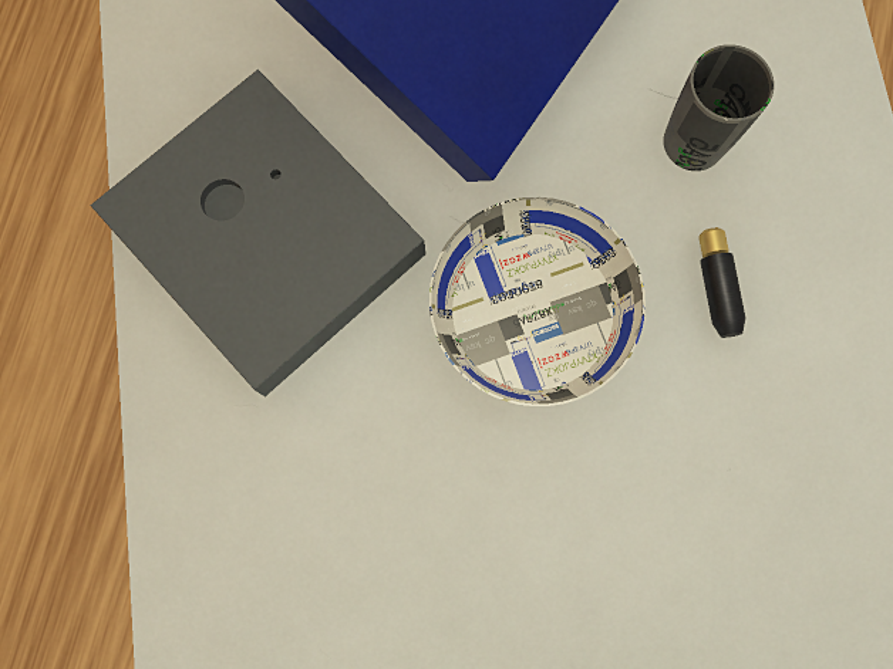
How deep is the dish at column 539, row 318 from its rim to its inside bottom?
23 millimetres.
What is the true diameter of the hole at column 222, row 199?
21 millimetres.
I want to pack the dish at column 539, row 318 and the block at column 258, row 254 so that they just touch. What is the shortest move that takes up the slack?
11 millimetres.
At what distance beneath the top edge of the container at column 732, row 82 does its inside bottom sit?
57 millimetres.
